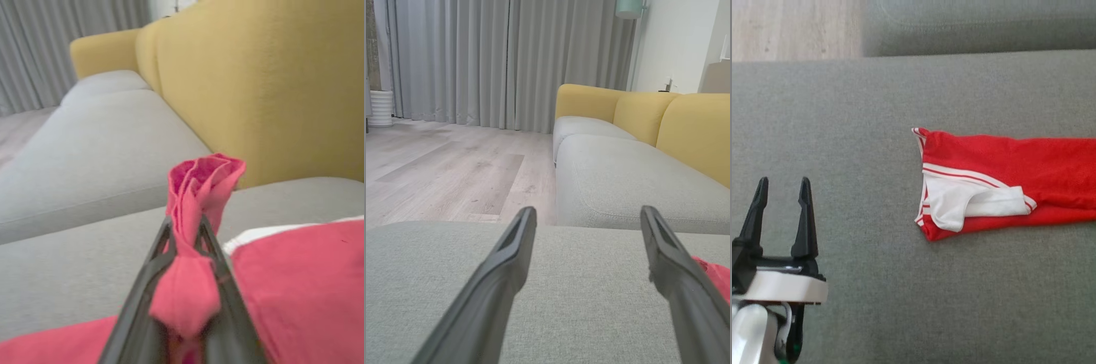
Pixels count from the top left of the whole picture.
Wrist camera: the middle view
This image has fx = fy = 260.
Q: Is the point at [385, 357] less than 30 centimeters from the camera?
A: yep
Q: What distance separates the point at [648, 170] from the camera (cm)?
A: about 84.3 centimeters
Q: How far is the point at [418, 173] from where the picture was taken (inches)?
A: about 68.5 inches
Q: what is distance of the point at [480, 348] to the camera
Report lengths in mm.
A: about 57 millimeters
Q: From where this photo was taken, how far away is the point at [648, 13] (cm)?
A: about 289.8 centimeters
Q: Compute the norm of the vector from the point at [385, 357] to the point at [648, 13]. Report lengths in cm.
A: about 361.8 centimeters
